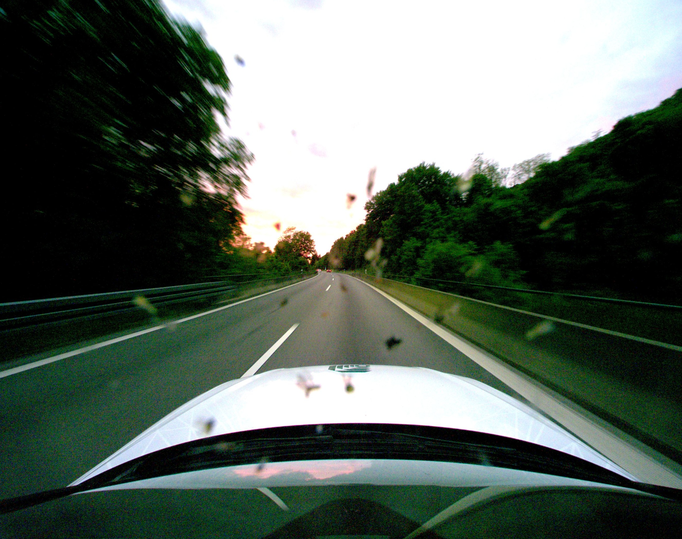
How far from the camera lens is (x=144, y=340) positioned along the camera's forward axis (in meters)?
5.68

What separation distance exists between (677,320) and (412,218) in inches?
1247

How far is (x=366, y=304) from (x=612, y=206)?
4259 cm

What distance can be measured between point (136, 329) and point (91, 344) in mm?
1306

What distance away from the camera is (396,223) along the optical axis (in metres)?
49.9

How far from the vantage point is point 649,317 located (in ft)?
80.5

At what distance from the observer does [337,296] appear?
1412 cm

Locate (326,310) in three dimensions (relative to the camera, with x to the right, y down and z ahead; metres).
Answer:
(-0.74, 1.58, 9.56)

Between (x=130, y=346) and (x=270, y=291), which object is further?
(x=270, y=291)

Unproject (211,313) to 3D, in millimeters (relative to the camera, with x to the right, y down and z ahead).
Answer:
(-4916, 1629, 9382)

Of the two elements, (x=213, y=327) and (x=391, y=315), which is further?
(x=391, y=315)

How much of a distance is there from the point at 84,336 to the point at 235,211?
11.8 meters

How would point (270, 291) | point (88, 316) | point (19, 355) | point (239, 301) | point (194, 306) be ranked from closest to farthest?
point (19, 355) < point (88, 316) < point (194, 306) < point (239, 301) < point (270, 291)

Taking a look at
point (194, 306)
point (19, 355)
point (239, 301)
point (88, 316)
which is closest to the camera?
point (19, 355)

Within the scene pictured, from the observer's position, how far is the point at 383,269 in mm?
54347

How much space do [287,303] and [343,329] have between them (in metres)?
5.49

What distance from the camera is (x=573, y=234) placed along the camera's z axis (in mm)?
36021

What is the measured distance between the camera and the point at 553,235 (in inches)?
1501

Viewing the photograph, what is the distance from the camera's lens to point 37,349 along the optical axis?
4882mm

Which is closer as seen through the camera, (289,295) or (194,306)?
(194,306)

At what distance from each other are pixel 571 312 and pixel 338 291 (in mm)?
26533

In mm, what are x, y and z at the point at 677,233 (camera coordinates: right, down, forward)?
(38993, -4036, 30016)

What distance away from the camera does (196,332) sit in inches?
253
